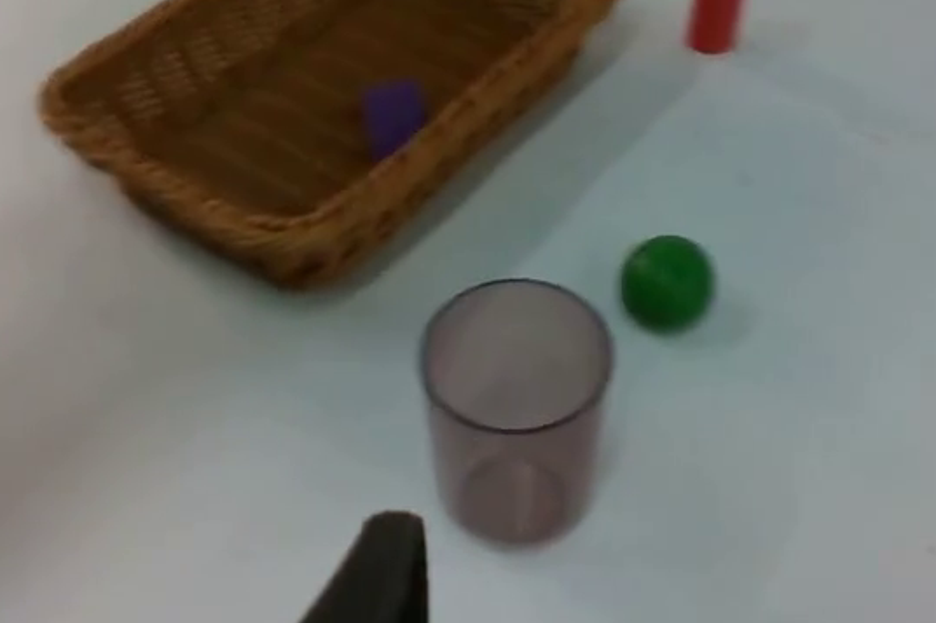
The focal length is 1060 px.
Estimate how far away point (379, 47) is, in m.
0.648
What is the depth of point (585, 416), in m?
0.359
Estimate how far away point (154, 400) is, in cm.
48.2
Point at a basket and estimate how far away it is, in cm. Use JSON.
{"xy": [219, 105], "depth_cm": 61.4}
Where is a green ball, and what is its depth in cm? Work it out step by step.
Location: (666, 274)
Edges: (620, 283), (713, 283)
Span in the image = 713 - 620 = 93 px
Physical span ~ 4.2 cm
Distance from the camera = focal length * physical span / span in the image = 1060 * 4.2 / 93 = 47.9 cm
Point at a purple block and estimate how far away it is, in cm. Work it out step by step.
Location: (393, 103)
Edges: (365, 124), (427, 112)
Span in the image = sqrt((427 - 365)**2 + (124 - 112)**2) = 63 px
Physical span ~ 3.4 cm
Distance from the camera = focal length * physical span / span in the image = 1060 * 3.4 / 63 = 57.2 cm
